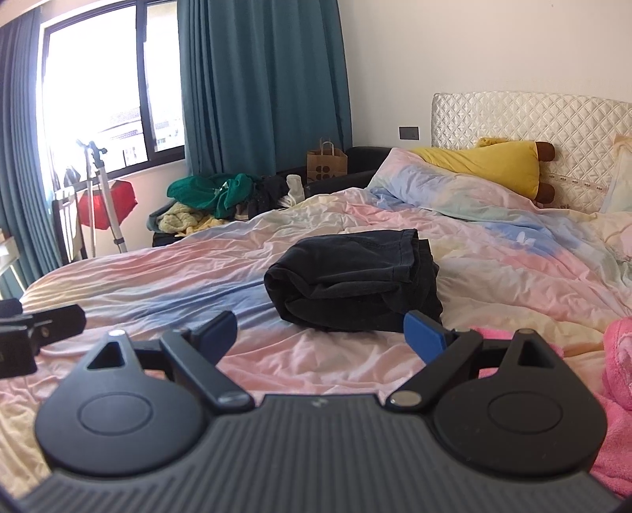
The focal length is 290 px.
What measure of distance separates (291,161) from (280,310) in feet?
5.899

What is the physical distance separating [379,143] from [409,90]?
487 millimetres

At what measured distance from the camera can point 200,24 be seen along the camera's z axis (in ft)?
4.753

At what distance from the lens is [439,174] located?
1068 mm

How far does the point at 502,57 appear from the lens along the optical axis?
97.0 centimetres

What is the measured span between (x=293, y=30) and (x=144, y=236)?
1870 mm

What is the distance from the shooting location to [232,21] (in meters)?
1.527

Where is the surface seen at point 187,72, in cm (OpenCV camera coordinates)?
(-89.1, -113.3, 154.5)

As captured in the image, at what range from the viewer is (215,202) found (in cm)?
168.4

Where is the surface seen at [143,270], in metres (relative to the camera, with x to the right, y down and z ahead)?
(-0.515, 0.075, 0.729)

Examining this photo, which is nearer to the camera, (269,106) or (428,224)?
(428,224)

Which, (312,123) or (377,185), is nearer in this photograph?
(377,185)

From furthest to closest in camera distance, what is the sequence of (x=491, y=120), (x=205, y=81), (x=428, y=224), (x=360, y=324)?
(x=205, y=81), (x=491, y=120), (x=428, y=224), (x=360, y=324)

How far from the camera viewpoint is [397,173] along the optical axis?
1.188 meters

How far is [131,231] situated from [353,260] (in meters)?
1.963

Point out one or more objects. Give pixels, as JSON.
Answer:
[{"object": "pink fluffy garment", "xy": [620, 379]}]

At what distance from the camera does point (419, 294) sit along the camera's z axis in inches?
17.40

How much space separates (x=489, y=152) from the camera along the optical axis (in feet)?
3.313
